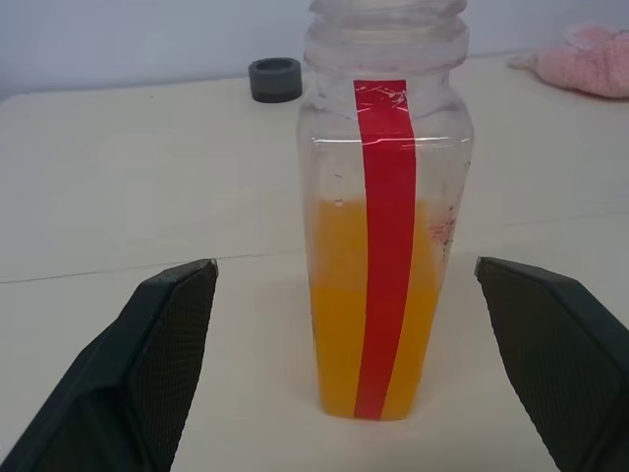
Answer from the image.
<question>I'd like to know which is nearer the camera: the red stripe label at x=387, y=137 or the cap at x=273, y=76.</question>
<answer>the red stripe label</answer>
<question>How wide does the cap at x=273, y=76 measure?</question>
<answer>6.0 centimeters</answer>
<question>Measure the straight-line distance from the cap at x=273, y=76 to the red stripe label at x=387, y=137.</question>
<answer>38.9 centimeters</answer>
